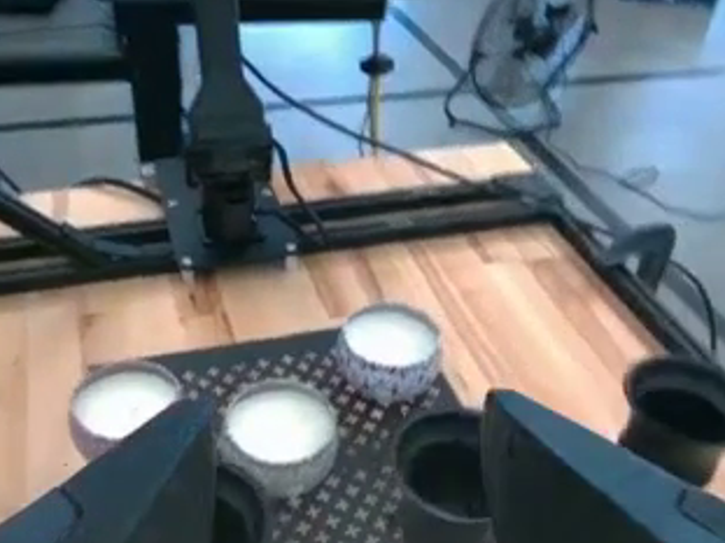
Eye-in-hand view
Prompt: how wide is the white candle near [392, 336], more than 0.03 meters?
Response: Yes

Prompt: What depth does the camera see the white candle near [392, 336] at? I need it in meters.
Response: Roughly 0.459 meters from the viewpoint.

